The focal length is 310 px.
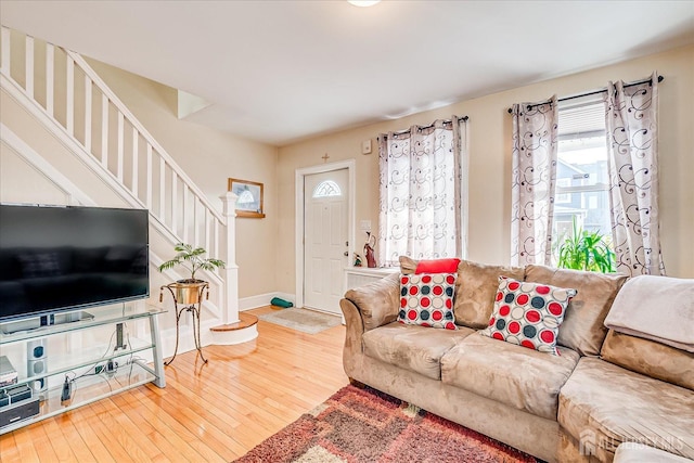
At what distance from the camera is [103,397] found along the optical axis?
6.74 ft

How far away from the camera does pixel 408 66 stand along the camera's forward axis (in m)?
2.53

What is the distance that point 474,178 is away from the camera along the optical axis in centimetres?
309

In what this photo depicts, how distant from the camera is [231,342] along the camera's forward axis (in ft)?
10.4

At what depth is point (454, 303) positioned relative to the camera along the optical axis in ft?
7.91

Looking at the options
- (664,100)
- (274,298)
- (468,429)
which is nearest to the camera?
(468,429)

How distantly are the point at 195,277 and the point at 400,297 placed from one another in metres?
2.08

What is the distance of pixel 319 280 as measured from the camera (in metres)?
4.49

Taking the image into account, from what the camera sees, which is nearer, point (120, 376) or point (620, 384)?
point (620, 384)

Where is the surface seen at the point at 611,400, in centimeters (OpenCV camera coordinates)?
(115, 74, 133)

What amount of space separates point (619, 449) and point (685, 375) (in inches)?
29.2

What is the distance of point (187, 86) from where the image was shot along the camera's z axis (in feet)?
9.52

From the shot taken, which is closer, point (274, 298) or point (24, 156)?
point (24, 156)

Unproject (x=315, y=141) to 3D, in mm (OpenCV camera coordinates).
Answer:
(-466, -1311, 4461)

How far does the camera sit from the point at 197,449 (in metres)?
1.66

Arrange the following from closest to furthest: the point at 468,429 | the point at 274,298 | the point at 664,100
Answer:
the point at 468,429
the point at 664,100
the point at 274,298

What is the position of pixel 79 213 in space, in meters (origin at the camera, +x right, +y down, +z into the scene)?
(-1.85, -0.13, 2.12)

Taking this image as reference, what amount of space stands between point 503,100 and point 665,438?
273 cm

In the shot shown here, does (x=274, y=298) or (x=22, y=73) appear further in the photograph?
(x=274, y=298)

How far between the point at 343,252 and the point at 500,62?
2.73 meters

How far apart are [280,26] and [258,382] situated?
101 inches

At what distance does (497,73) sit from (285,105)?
2.07 meters

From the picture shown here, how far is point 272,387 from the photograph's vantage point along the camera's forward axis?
231 cm
